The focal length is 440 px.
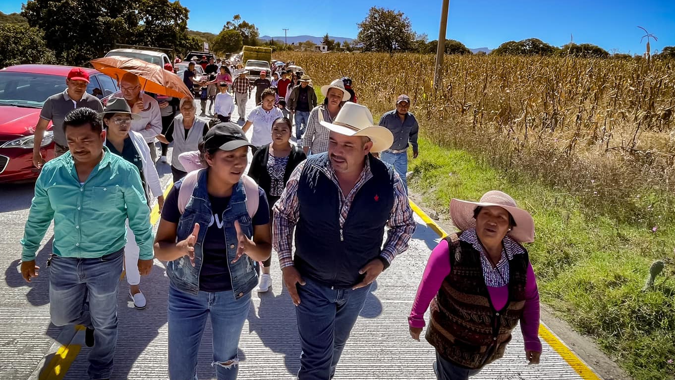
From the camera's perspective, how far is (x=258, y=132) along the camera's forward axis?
19.8 ft

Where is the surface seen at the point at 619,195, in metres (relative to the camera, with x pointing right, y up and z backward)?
(3.91, -0.04, -6.39)

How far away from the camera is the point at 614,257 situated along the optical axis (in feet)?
16.7

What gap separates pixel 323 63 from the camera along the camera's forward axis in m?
29.1

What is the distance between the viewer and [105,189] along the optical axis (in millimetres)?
2586

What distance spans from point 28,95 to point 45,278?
420 cm

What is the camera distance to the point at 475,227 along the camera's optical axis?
259 cm

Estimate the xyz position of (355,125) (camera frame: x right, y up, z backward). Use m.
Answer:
(0.10, 0.40, -2.65)

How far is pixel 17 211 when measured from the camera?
18.1 ft

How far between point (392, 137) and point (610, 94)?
863 cm

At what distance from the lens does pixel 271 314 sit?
4.02m

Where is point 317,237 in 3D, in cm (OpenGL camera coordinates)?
(-12, -25, -244)

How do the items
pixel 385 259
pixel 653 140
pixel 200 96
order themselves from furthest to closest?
pixel 200 96
pixel 653 140
pixel 385 259

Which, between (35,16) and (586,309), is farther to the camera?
(35,16)

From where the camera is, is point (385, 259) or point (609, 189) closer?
point (385, 259)

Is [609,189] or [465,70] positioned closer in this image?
[609,189]

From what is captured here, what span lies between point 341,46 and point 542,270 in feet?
174

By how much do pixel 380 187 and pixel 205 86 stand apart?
1217 centimetres

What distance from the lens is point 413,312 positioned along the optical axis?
8.38 ft

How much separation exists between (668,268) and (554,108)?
504 cm

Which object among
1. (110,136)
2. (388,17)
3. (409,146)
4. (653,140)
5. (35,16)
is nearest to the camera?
(110,136)

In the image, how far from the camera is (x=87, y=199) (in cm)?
255

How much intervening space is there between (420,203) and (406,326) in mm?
3547
